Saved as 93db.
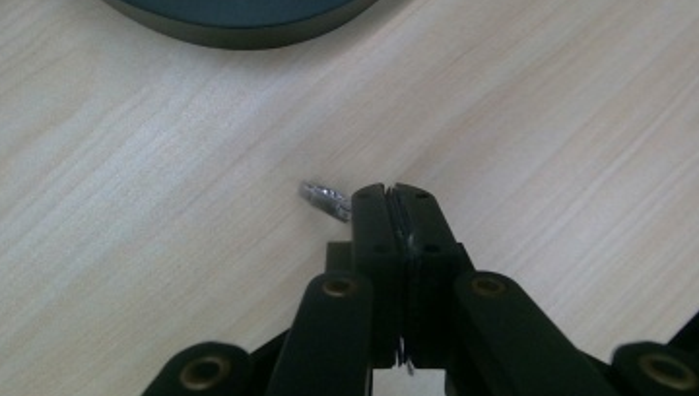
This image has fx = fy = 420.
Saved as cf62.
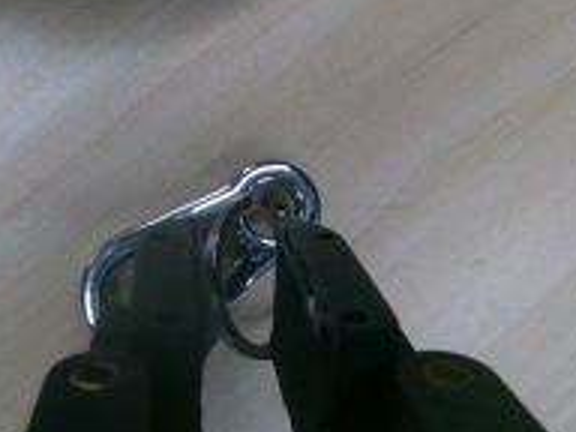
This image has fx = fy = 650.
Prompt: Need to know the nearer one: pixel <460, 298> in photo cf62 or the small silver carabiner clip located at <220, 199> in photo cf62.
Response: Pretty sure it's the small silver carabiner clip located at <220, 199> in photo cf62.

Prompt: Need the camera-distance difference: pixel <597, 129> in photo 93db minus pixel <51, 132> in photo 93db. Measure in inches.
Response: 1.4 inches farther.

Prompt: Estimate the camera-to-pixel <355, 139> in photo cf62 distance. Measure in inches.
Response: The camera is 5.4 inches from pixel <355, 139> in photo cf62.

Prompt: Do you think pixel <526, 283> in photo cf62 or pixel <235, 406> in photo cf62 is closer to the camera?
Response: Going with pixel <235, 406> in photo cf62.

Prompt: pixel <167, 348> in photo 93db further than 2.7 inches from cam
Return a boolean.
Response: True

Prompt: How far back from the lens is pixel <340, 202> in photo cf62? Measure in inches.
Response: About 5.4 inches.

